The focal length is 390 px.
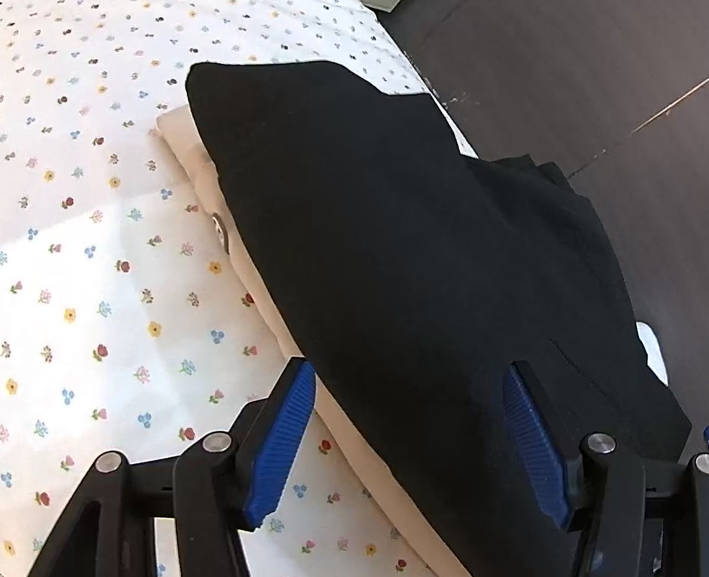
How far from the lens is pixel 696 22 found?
474 millimetres

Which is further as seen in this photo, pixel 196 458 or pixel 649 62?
pixel 649 62

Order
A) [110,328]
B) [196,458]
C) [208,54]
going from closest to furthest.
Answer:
[196,458], [110,328], [208,54]

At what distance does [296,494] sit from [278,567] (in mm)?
41

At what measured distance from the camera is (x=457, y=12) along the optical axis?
0.936 m

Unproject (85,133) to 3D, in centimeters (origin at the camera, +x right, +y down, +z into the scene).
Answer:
(-16.8, -8.9, 18.2)

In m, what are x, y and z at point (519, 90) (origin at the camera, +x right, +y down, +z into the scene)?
(0.446, -0.552, 0.911)

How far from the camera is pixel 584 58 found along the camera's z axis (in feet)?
2.427

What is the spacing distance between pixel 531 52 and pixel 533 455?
3.625 feet

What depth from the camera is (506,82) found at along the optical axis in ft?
3.049

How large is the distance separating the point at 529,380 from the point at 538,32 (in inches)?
42.92

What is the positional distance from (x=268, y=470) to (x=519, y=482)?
94 millimetres

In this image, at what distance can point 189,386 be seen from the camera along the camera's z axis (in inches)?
6.67

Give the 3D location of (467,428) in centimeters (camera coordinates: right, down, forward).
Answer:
(4.0, 5.1, 13.0)

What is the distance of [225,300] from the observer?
0.194 m

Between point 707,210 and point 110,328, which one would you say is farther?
point 707,210

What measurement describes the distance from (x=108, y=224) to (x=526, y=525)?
236 millimetres

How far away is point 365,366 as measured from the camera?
145 millimetres

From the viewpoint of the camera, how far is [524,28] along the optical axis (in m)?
0.817

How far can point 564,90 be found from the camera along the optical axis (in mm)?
819

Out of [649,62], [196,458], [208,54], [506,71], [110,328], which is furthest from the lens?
[506,71]

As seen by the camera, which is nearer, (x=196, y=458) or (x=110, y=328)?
(x=196, y=458)

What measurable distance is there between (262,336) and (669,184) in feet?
3.300
